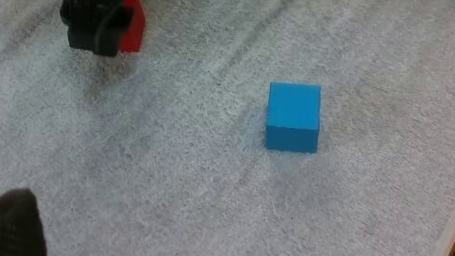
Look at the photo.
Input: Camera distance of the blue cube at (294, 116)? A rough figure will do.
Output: 0.42 metres.
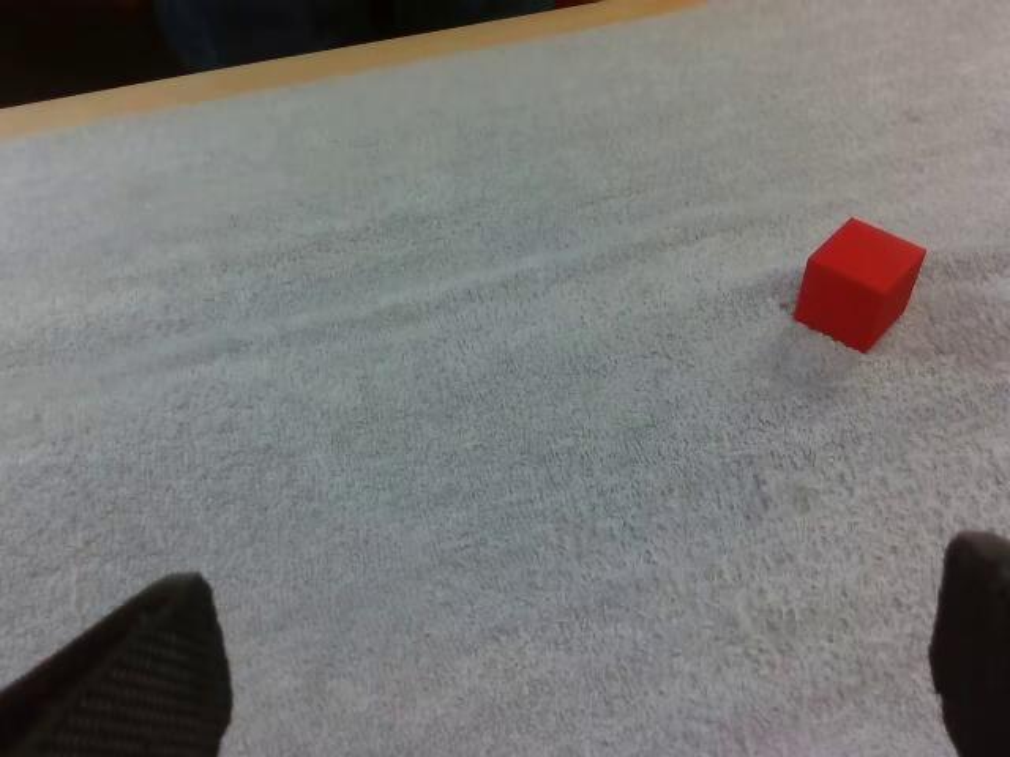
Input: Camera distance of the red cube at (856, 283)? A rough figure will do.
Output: 0.43 metres.
